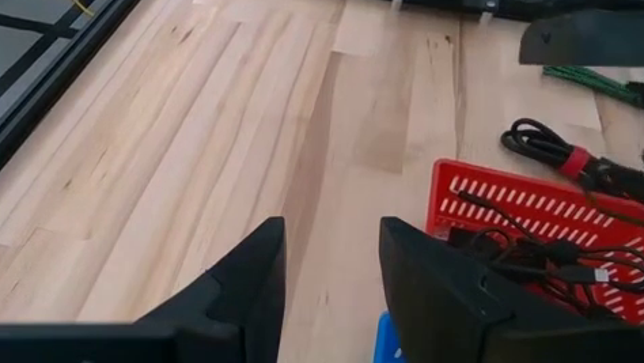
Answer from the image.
### Which object has the greater depth, point <641, 63> or point <447, 306>?
Point <641, 63>.

### For this image, determine the depth of point <516, 169>. (Unit: millimeters)
404 millimetres.

### Identify the one closer to the camera: point <473, 317> or point <352, 279>.
Point <473, 317>.

